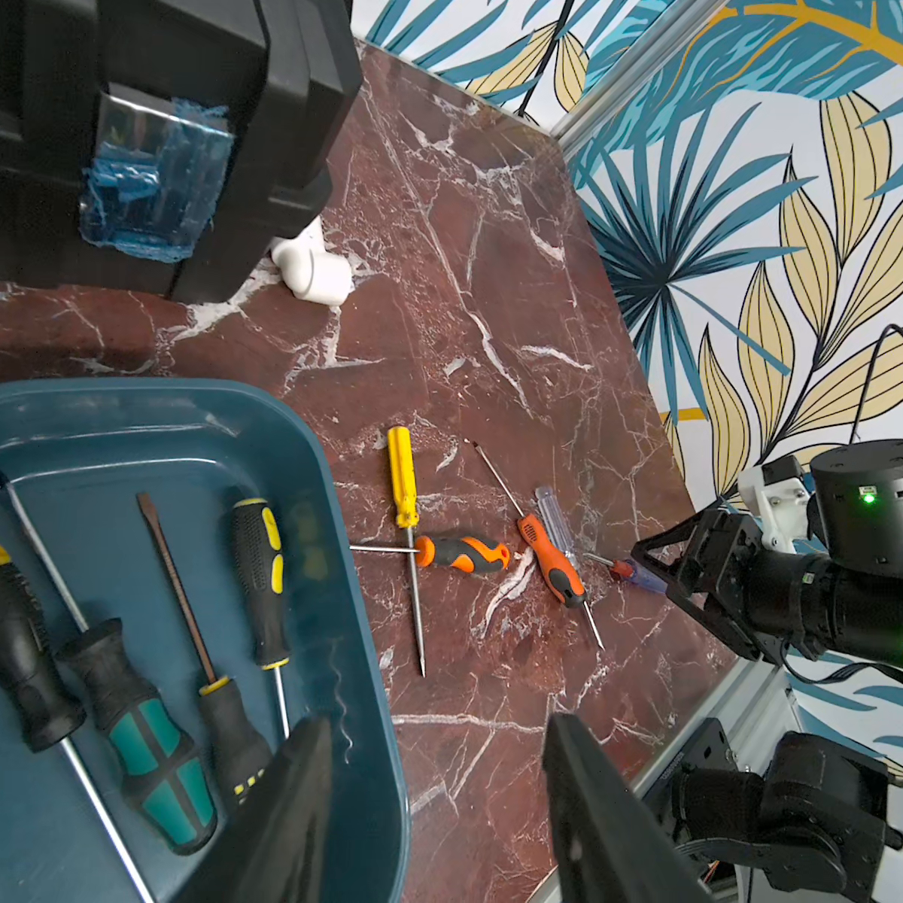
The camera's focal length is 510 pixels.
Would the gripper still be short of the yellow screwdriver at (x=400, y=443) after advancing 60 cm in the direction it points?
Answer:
no
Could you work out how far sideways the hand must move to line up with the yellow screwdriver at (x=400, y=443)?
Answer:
2.6 cm left
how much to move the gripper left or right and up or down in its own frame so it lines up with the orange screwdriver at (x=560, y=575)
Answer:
10.4 cm right, 19.1 cm down
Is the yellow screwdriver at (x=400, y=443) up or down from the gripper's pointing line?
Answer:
down
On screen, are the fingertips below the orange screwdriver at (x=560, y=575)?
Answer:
yes
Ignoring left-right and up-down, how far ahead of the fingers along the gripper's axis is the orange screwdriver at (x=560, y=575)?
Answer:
27.1 cm
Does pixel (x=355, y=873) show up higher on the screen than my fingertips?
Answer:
no
